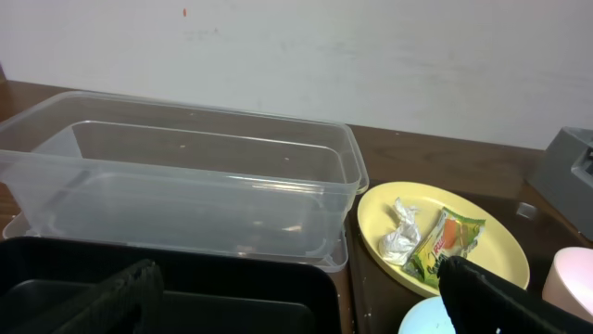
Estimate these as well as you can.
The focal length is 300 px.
Q1. Suppose you stand behind the camera facing the same way. Which shoulder, left or right, is the light blue bowl located at 427,319 closer to?
A1. right

Q2. Suppose someone pokes the light blue bowl located at 427,319 so it slides left in the picture; does it go toward the centre or away from the centre of the frame?
A2. toward the centre

Q3. If this photo were printed on thin paper, held up to a light and viewed from the back, on which side would the pink bowl located at 567,293 be: left or right?
A3. left

Q4. Reading the photo left to right like a line of English text, do you come to the pink bowl located at 567,293 after or before the photo's centre?
A4. after

